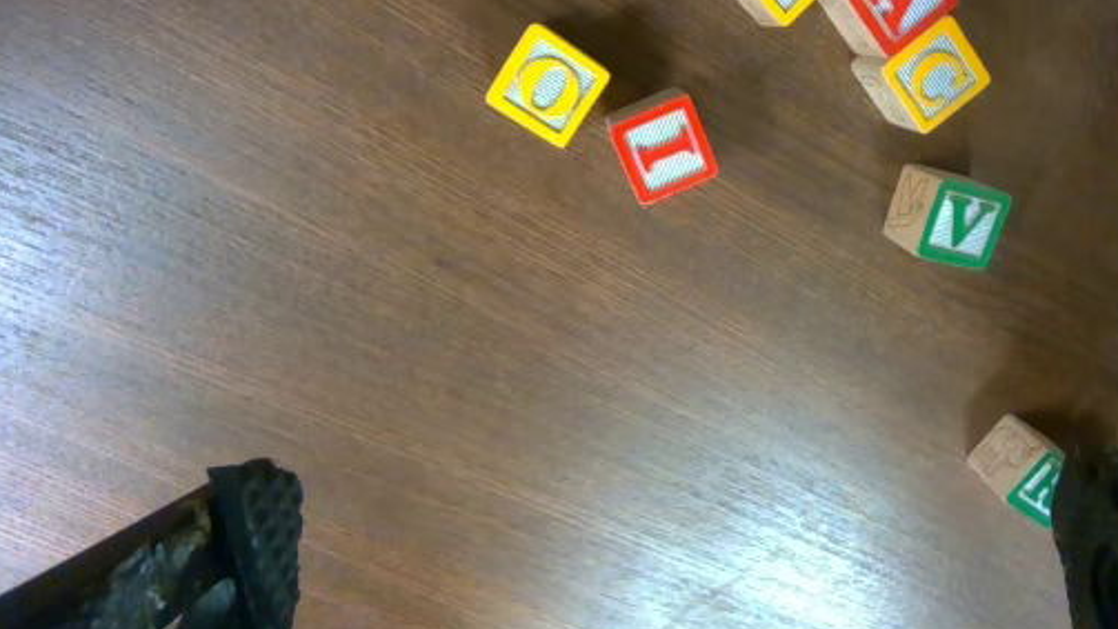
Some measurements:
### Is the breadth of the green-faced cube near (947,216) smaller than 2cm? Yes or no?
No.

